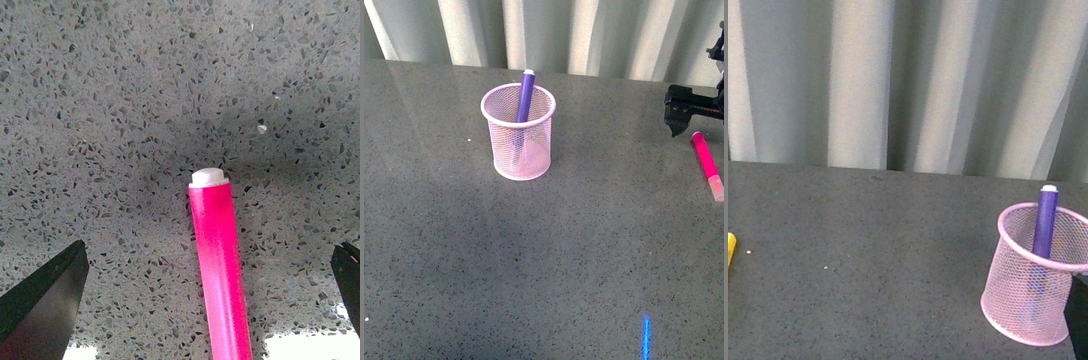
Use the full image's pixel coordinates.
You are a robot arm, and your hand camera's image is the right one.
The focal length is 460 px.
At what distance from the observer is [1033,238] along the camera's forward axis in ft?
1.427

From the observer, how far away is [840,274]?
0.467 m

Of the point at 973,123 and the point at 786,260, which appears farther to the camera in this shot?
the point at 973,123

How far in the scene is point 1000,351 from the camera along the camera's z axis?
0.408 m

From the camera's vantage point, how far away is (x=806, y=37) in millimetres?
597

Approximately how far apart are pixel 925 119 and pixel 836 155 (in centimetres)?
13.8

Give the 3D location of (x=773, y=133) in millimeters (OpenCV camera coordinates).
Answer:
(-190, -66, 638)

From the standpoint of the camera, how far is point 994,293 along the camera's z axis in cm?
42.7

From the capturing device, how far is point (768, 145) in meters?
0.645

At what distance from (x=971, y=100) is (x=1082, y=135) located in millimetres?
190

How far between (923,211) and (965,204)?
0.064m

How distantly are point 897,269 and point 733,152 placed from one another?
12.98 inches

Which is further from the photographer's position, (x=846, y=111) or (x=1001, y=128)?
(x=1001, y=128)

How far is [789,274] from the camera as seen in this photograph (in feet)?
1.493

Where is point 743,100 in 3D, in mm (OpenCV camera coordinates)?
(-221, -108, 601)

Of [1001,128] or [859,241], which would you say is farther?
[1001,128]

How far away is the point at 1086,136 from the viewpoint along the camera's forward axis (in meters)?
0.725
